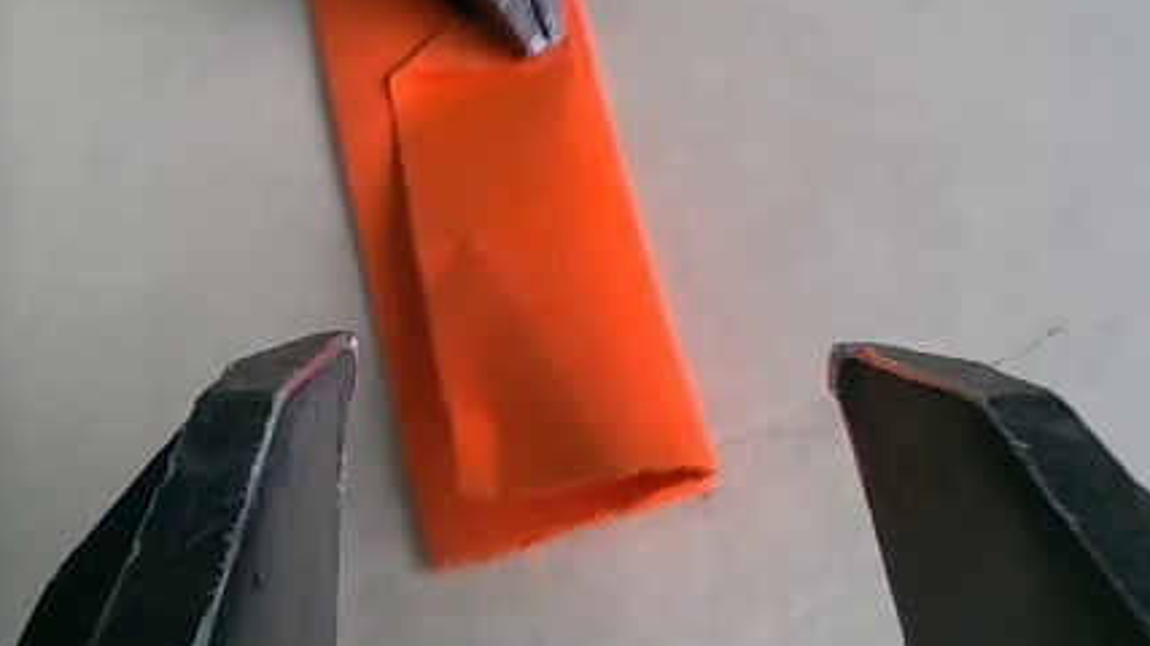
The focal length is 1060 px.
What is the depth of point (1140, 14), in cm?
18.4
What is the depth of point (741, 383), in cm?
15.4
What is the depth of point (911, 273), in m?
0.163
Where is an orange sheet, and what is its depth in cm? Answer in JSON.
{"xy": [545, 405], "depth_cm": 14.9}
